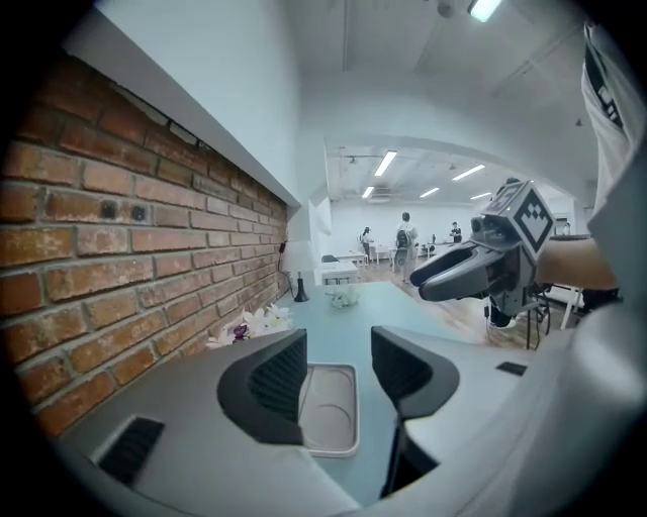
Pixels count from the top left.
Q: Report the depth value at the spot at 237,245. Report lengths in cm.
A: Maybe 55.7 cm.
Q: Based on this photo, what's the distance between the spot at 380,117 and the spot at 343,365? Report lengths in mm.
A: Approximately 1879 mm.
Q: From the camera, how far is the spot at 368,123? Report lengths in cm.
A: About 116.3 cm from the camera.
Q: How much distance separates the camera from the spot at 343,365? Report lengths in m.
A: Estimated at 0.338 m.
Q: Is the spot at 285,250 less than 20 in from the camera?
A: no
